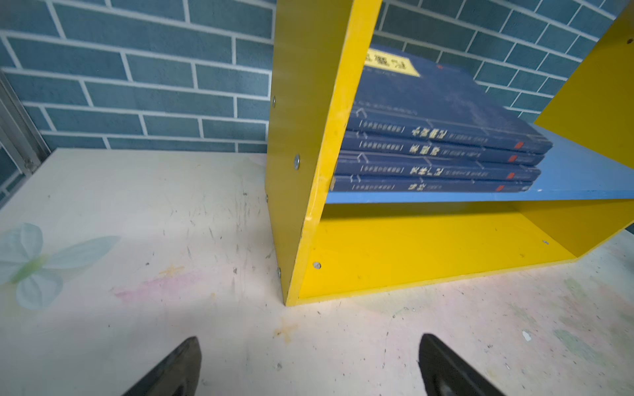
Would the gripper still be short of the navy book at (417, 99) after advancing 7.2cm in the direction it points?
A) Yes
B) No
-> A
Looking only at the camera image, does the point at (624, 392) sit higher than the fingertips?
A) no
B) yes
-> A
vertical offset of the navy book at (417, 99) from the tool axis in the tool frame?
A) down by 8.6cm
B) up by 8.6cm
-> B
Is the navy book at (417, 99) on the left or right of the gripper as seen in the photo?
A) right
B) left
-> A
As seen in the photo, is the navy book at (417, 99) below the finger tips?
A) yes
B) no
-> B
